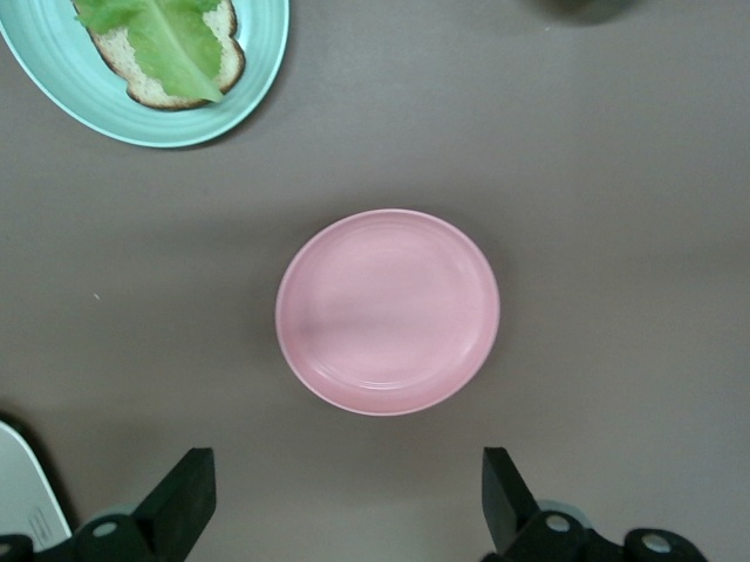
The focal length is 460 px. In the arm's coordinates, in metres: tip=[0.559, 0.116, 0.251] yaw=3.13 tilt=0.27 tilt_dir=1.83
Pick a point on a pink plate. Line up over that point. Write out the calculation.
Pink plate: at (387, 310)
Going straight down, the gripper lands at: (345, 259)
Offset right in the picture: about 0.037 m
Offset up in the picture: about -0.053 m
Picture right, in the arm's axes = (cos(yaw), sin(yaw)) = (cos(3.13), sin(3.13)) = (-1.000, 0.012)
Picture up, in the arm's axes = (-sin(yaw), cos(yaw)) = (-0.012, -1.000)
Move = offset right * picture right + offset up * picture up = 0.037 * (-1.000, 0.012) + (-0.053) * (-0.012, -1.000) = (-0.036, 0.053) m
Target = tip + move = (0.559, 0.116) + (-0.036, 0.053) = (0.523, 0.169) m
Distance to move = sqrt((-0.036)^2 + 0.053^2) = 0.064 m
Lined up before moving (within 0.02 m)? 0.064 >= 0.02, so no
